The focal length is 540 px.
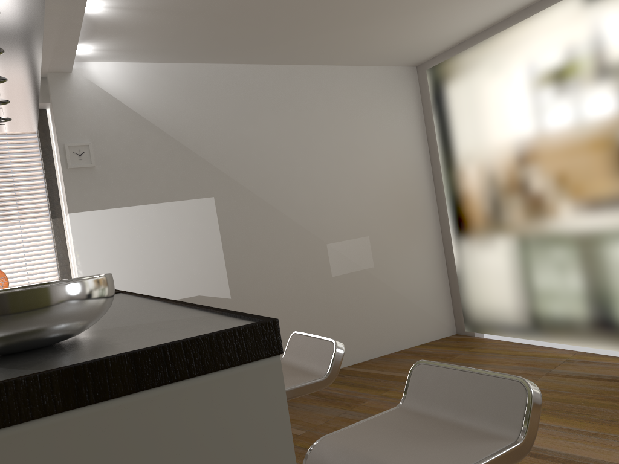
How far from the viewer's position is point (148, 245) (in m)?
4.10

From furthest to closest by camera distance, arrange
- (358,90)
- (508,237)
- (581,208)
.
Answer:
(358,90)
(508,237)
(581,208)

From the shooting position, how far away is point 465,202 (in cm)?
508

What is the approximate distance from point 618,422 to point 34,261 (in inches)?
156

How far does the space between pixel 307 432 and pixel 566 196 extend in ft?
8.63

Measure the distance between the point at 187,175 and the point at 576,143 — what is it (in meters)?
2.99

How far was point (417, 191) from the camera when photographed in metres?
5.35

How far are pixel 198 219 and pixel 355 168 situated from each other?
1.59 m

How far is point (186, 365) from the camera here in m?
0.74

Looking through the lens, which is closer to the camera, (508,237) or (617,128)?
(617,128)

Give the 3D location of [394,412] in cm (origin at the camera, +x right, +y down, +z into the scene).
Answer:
(23, 49, 144)

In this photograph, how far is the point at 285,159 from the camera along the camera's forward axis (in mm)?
4690

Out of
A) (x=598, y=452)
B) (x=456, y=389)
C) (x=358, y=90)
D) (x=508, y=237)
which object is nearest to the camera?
(x=456, y=389)

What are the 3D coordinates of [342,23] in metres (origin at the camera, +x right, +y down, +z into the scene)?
(0.25, -1.55, 4.00)

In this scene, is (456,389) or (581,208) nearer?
(456,389)

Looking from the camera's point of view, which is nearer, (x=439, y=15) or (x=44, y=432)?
(x=44, y=432)

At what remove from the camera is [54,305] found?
0.83m

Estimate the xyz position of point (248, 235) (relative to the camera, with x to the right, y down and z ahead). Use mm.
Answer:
(-509, 28, 4487)

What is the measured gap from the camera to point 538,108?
13.9 ft

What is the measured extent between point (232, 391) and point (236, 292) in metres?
3.67

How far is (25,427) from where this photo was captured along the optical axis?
65cm

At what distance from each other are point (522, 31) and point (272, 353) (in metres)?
4.29

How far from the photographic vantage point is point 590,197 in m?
3.97
